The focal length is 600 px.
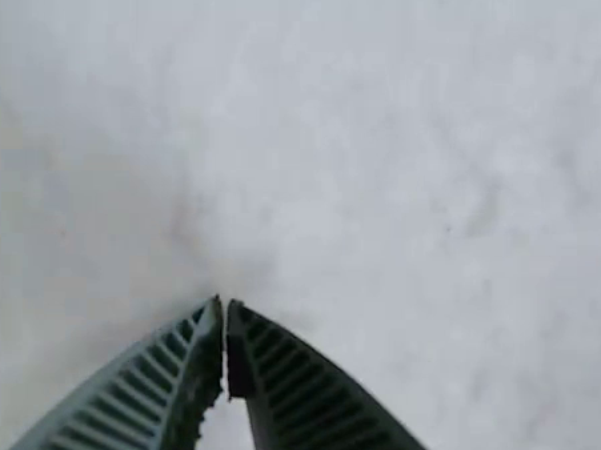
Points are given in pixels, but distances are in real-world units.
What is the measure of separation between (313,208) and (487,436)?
0.210 ft

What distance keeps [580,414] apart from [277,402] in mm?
76

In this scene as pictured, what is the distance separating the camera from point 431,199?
12.6 centimetres

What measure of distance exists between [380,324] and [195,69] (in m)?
0.07

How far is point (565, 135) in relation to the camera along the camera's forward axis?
124mm

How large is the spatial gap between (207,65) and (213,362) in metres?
0.06

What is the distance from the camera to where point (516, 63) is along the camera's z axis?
0.12 m

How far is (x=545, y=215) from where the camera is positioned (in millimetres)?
127

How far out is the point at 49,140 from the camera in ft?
0.39

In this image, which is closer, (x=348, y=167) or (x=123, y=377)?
(x=123, y=377)

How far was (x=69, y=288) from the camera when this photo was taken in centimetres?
12.6

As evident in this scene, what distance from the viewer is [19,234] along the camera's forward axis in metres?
0.12

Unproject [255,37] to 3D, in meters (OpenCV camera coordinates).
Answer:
(-0.009, -0.037, 0.117)

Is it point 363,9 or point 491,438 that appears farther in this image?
point 491,438

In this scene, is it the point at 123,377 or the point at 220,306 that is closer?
the point at 123,377

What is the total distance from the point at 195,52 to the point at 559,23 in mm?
70

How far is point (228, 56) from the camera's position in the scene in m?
0.12

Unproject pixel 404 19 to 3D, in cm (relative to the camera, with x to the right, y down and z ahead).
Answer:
(2.0, -4.0, 11.8)

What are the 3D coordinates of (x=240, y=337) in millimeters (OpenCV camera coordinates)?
(-11, 21, 113)

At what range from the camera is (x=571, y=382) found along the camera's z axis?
0.445ft
